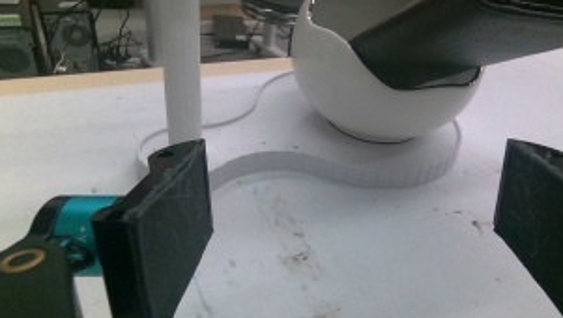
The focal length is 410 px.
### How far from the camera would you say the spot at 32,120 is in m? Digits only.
0.299

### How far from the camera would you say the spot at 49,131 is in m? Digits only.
0.289

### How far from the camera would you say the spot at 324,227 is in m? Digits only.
0.234

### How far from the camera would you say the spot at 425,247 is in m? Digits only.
0.226

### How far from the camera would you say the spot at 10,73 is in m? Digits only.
1.250

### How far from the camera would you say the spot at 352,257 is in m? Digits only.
0.217

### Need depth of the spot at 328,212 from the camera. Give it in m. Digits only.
0.245

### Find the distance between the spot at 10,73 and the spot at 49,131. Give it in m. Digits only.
1.169

